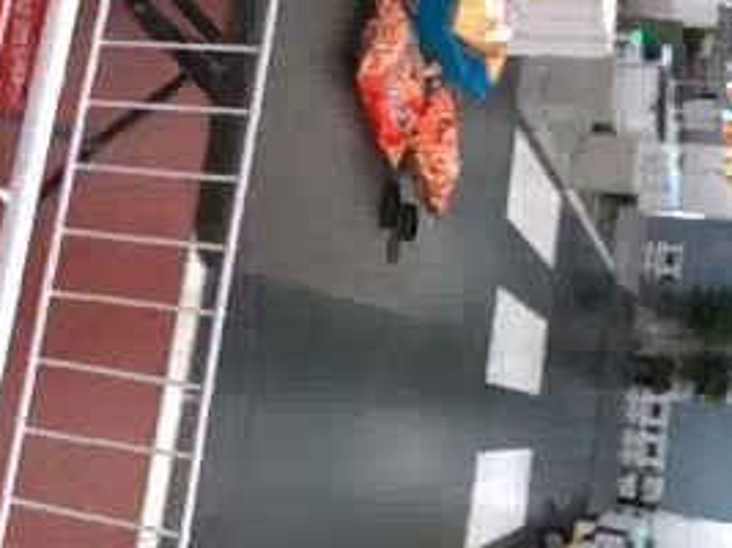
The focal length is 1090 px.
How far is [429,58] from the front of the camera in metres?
1.46

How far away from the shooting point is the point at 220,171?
1.04 meters

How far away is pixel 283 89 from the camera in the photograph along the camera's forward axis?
3.658 feet

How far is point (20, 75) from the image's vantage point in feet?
1.49

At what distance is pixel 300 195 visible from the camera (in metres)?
1.19

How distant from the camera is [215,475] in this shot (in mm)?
2866

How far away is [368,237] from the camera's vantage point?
1437 millimetres

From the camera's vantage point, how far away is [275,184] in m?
1.13

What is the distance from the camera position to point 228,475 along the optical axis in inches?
115.57
